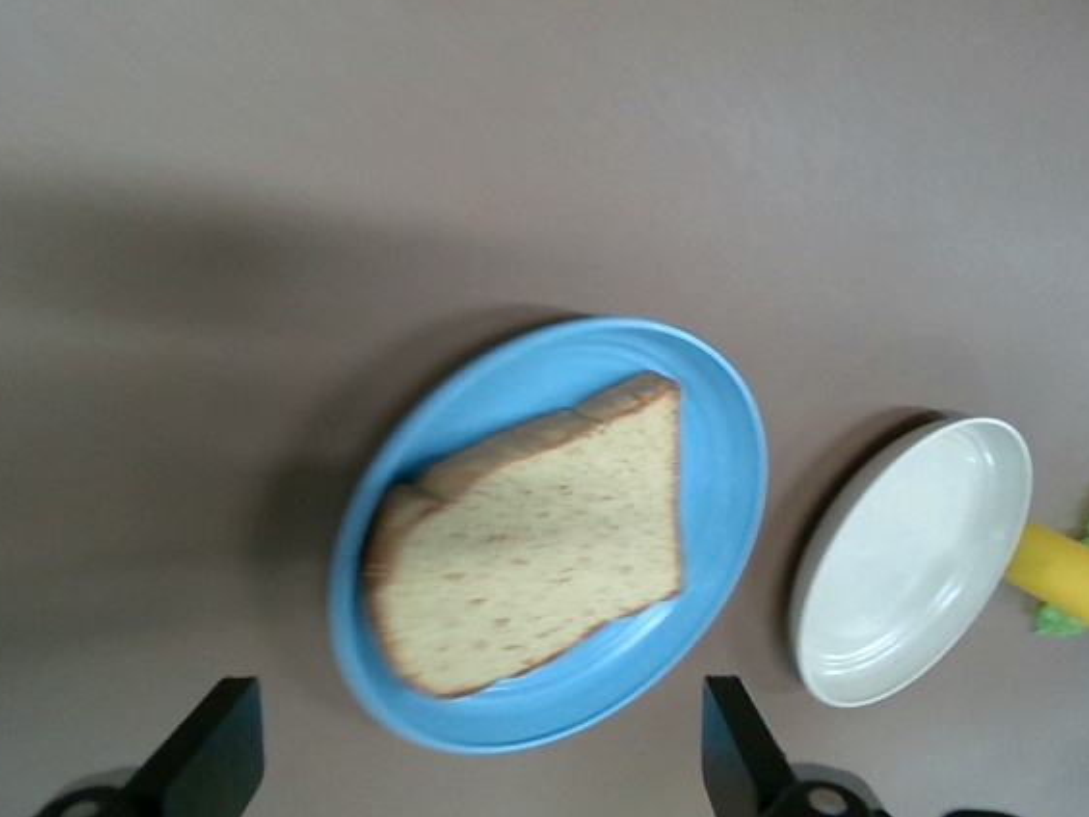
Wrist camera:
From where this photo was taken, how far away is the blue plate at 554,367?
That's 28.8 centimeters.
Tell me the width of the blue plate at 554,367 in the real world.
About 19.8 centimeters across.
